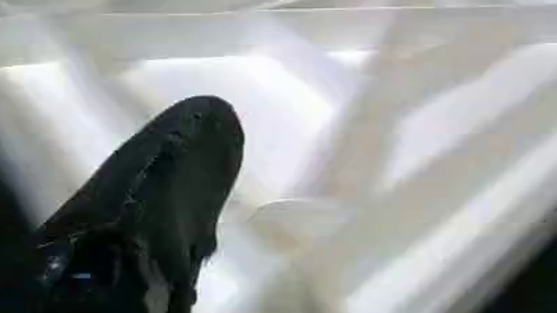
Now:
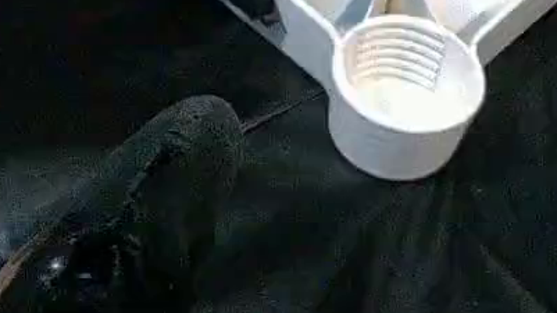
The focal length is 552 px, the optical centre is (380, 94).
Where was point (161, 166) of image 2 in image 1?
on the gripper
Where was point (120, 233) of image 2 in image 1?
on the gripper
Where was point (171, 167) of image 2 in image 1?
on the gripper
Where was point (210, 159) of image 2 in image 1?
on the gripper
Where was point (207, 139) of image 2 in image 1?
on the gripper
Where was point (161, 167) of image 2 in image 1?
on the gripper
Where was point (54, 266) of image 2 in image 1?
on the gripper
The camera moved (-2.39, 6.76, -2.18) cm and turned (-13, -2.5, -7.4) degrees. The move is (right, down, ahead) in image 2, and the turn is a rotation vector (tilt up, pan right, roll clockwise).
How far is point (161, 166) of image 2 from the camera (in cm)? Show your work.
Same point in image 1: it moves with the camera, so can't triangulate
Depth by eye ≈ 7.4 cm
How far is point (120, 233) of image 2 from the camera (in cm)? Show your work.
Same point in image 1: it moves with the camera, so can't triangulate
Depth by eye ≈ 6.3 cm
